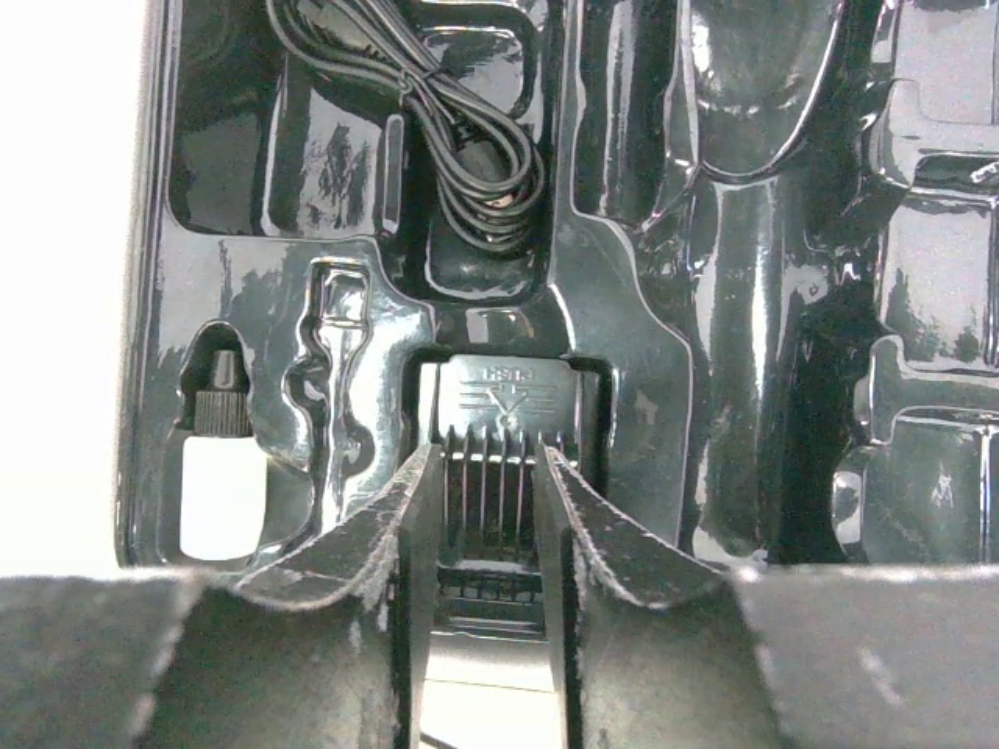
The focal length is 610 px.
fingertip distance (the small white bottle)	68 mm
